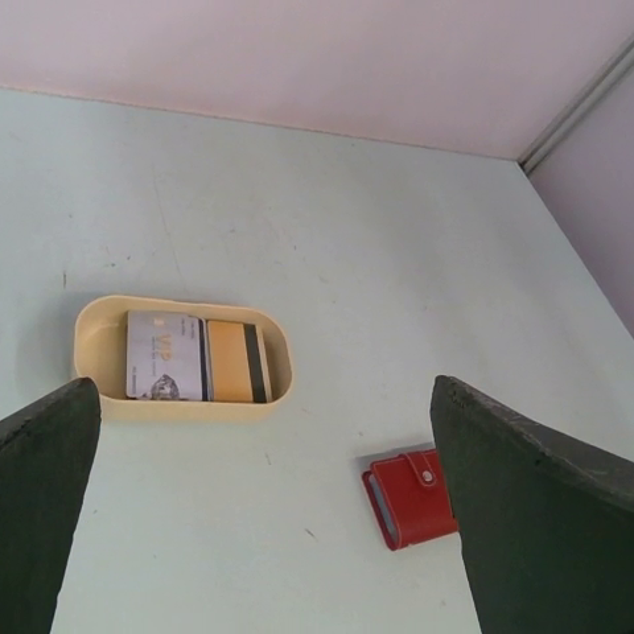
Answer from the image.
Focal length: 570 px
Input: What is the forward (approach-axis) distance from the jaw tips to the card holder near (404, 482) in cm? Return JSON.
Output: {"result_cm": 12.9}
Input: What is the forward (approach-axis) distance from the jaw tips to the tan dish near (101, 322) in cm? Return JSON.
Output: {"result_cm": 22.7}
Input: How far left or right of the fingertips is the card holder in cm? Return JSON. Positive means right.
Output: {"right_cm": 12.3}
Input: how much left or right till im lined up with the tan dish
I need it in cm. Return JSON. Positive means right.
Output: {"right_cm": -14.2}
